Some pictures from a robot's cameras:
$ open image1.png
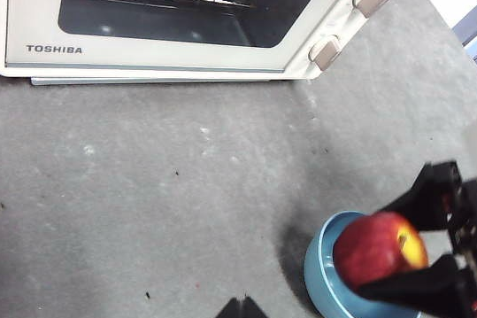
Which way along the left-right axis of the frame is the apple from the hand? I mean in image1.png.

right

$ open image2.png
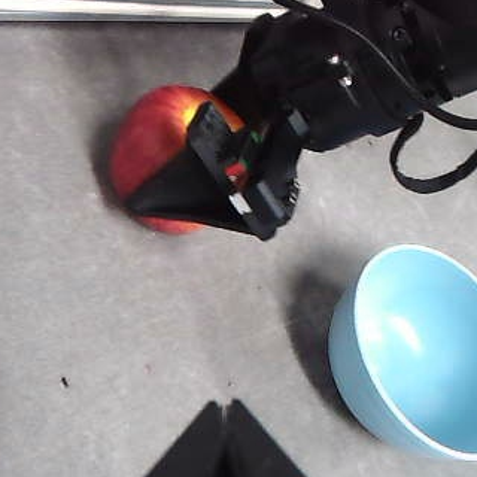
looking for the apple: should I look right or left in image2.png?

left

